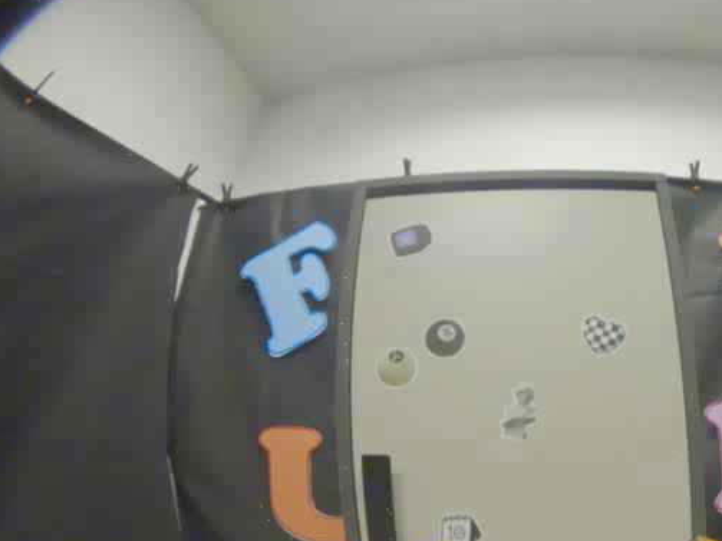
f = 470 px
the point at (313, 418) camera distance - 1.03 m.
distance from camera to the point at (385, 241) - 0.56 m.
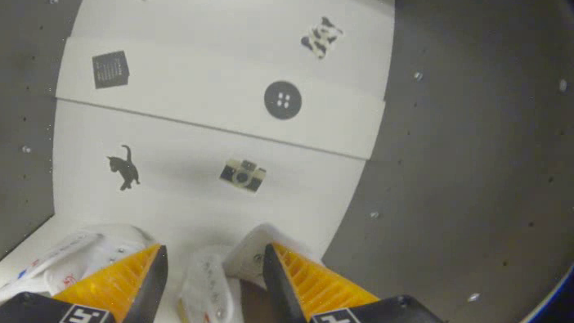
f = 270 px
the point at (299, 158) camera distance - 0.27 m.
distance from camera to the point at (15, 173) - 0.14 m.
